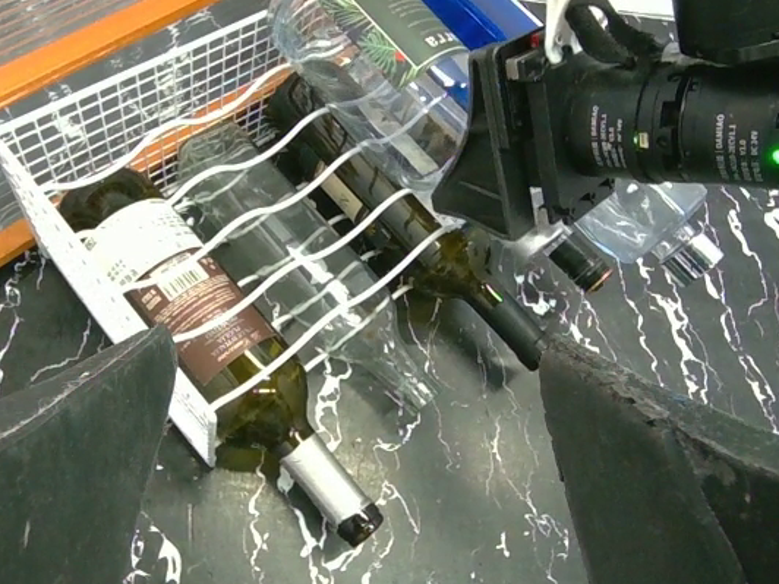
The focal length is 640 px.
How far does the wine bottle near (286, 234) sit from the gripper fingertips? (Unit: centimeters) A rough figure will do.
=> roughly 31cm
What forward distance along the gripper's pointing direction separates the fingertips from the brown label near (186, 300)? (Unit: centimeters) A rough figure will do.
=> Estimated 15cm.
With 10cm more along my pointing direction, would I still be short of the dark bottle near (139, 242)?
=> Yes
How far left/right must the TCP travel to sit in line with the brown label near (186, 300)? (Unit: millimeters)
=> 107mm to the left, approximately.
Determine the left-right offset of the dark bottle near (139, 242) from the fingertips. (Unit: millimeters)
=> 139mm to the left, approximately.
